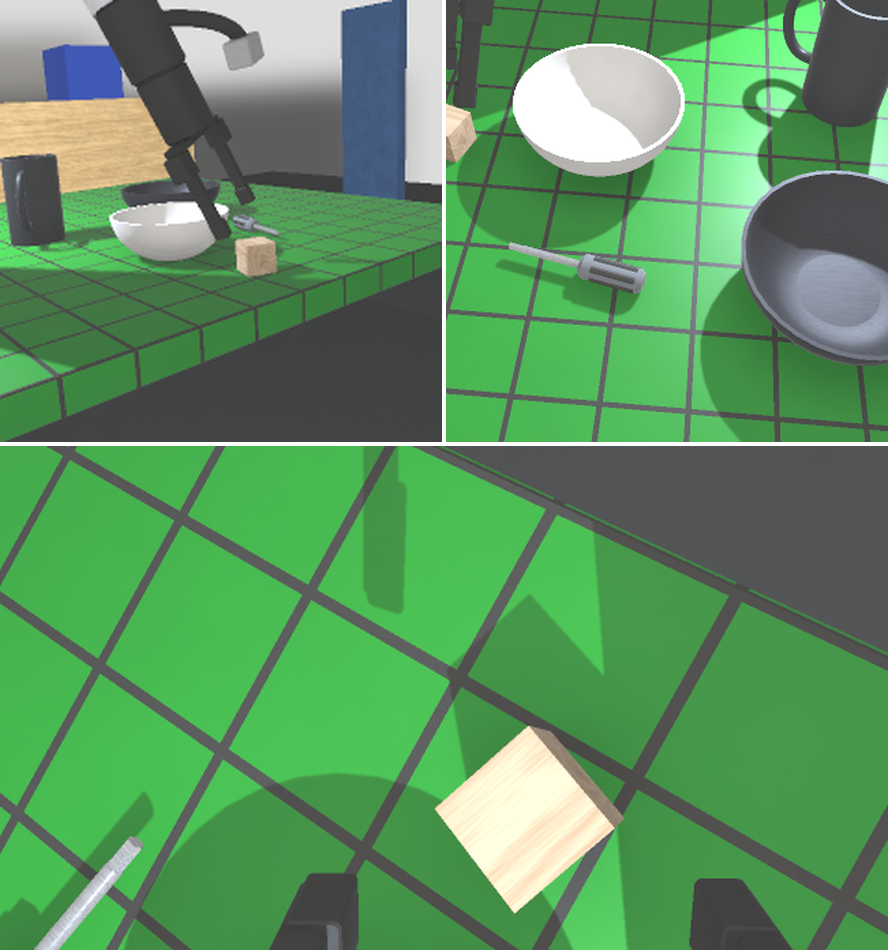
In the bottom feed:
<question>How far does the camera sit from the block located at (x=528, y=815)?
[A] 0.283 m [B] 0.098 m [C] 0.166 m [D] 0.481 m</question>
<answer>[C] 0.166 m</answer>
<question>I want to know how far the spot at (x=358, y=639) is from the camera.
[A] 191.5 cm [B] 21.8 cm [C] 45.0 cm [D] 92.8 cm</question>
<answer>[B] 21.8 cm</answer>
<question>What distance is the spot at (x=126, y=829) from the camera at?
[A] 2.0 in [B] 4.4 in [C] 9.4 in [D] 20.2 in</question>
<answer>[C] 9.4 in</answer>
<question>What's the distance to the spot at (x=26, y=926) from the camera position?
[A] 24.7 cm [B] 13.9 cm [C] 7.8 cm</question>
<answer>[A] 24.7 cm</answer>
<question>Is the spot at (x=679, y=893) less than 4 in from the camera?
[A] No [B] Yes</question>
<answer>[A] No</answer>
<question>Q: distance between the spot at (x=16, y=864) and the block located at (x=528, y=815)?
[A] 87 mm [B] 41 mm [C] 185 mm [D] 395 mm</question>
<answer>[C] 185 mm</answer>
